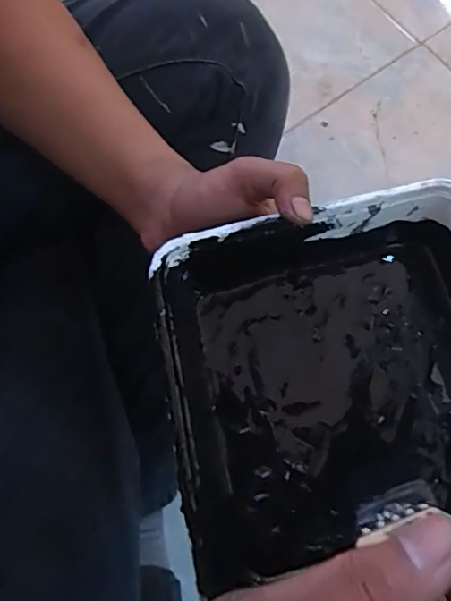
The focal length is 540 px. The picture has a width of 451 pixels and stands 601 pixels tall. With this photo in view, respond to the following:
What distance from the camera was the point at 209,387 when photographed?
1.164 feet

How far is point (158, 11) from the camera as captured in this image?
41.7cm

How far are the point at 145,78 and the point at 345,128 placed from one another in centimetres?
32.0

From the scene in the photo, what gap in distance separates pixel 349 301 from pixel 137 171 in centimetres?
16.8

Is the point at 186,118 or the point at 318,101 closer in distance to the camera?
the point at 186,118

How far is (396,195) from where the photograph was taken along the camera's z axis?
1.014 ft

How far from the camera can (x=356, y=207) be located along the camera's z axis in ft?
1.029

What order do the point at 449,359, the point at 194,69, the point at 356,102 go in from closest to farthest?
the point at 449,359
the point at 194,69
the point at 356,102

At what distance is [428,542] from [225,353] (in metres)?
0.209

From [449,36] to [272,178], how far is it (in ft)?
1.796

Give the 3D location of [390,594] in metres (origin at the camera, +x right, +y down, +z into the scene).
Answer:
(0.045, 0.075, 0.154)

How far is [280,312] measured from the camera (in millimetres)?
362

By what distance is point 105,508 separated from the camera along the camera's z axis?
38.5 cm

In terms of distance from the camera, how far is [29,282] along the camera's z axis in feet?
1.552

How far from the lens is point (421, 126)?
25.09 inches

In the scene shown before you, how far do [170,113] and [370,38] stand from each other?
41.3cm

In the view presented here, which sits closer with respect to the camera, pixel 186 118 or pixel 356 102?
pixel 186 118

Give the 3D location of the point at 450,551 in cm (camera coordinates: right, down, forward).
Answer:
(6.3, 6.8, 15.7)

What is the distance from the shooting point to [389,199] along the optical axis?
311mm

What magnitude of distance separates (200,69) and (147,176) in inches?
4.42

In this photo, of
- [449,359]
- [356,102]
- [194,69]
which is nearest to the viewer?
[449,359]

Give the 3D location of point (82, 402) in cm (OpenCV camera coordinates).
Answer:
(-9.9, 6.7, 42.7)
